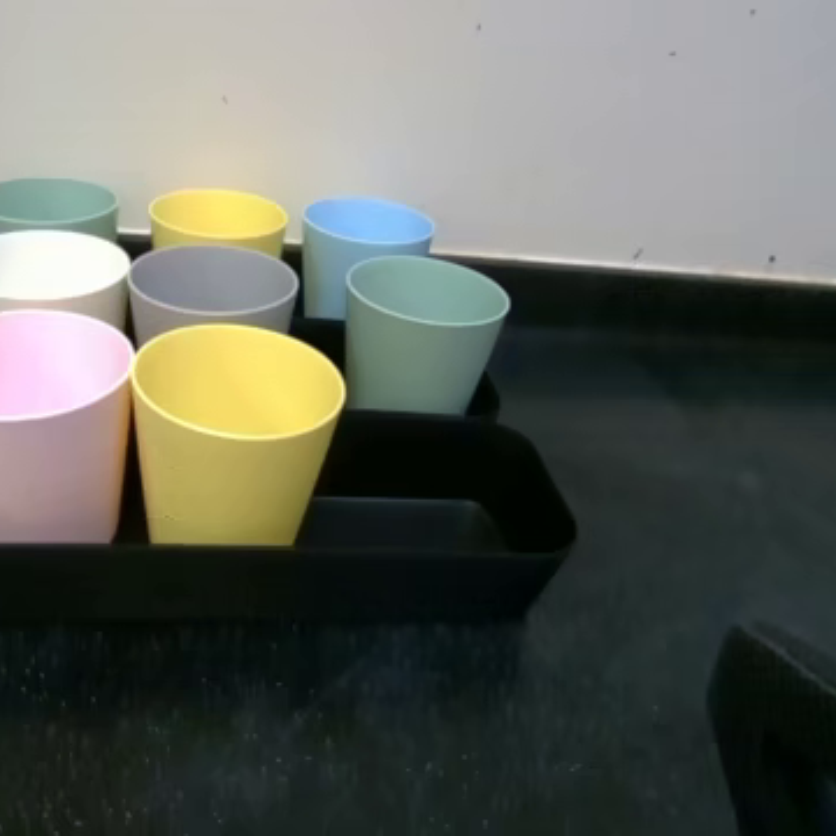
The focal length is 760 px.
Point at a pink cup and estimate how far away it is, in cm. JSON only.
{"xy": [19, 372], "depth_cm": 29.0}
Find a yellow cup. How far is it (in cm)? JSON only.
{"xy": [235, 386], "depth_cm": 31.2}
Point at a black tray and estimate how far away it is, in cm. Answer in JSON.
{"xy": [437, 530], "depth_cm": 34.8}
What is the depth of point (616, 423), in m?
0.447
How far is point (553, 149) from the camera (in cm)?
50.3
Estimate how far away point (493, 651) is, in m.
0.293
